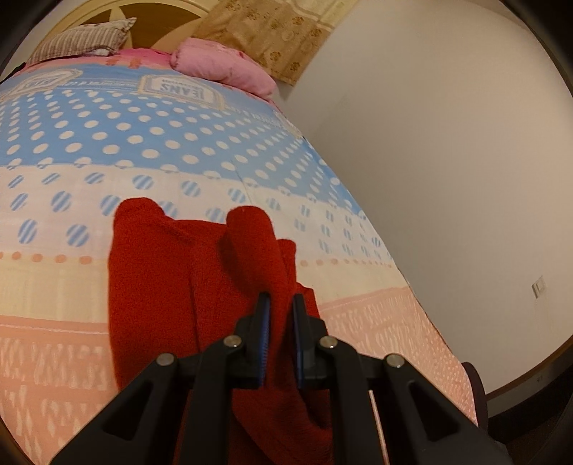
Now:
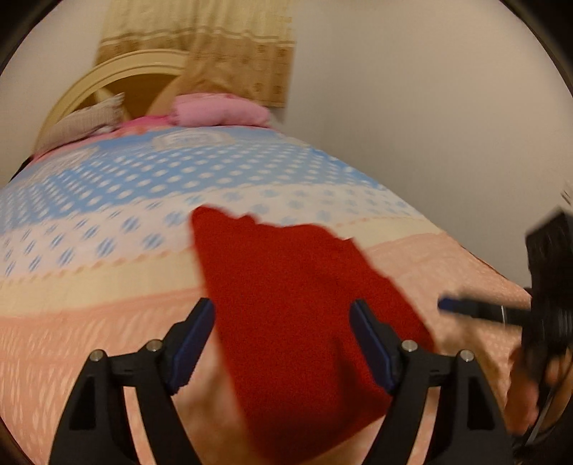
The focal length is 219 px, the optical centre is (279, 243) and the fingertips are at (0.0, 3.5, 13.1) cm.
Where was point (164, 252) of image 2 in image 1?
[84, 257]
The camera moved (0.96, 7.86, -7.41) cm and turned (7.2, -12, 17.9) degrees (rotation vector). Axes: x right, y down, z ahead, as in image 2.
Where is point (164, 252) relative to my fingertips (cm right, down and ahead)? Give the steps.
Same point in image 1: (84, 257)
Lens distortion: too large to triangulate
Depth by eye ≈ 25.1 cm
Right of the camera ≈ -14.6 cm
Down from the camera ≈ 1.1 cm
From the fingertips = (right, down, depth) − fingertips = (-14.6, 1.1, 25.1) − (0.0, 3.5, 13.1) = (-14.6, -2.4, 12.0) cm
Between the fingers? no
